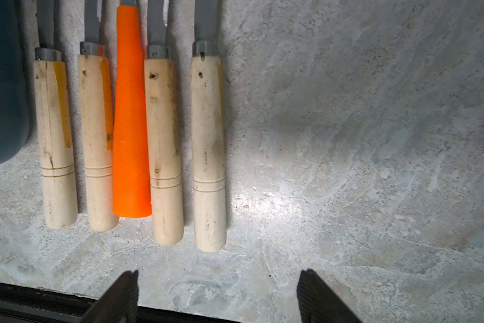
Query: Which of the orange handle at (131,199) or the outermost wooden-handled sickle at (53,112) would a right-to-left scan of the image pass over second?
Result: the outermost wooden-handled sickle
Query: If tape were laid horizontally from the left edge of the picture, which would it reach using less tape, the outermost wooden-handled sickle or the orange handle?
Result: the outermost wooden-handled sickle
